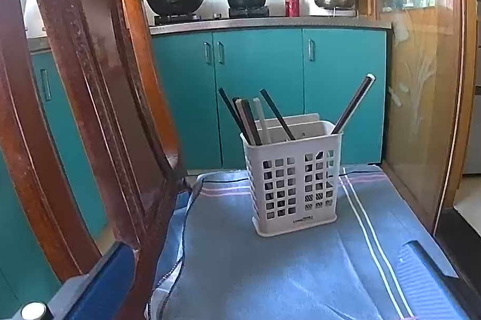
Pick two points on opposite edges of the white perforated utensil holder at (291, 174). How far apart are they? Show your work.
True size ≈ 18.0 cm
Opposite edges: (288, 117), (304, 228)
Size in the image = √((304 − 288)² + (228 − 117)²) = 112 px
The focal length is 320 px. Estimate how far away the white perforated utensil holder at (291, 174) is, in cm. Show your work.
Distance = focal length × true size ÷ size in the image = 320 × 18.0 ÷ 112 = 51.4 cm
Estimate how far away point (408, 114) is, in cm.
134.4
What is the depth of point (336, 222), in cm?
51.4
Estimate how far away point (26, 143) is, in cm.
17.6
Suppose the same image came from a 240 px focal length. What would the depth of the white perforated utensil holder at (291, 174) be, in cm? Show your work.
Distance = focal length × true size ÷ size in the image = 240 × 18.0 ÷ 112 = 38.6 cm
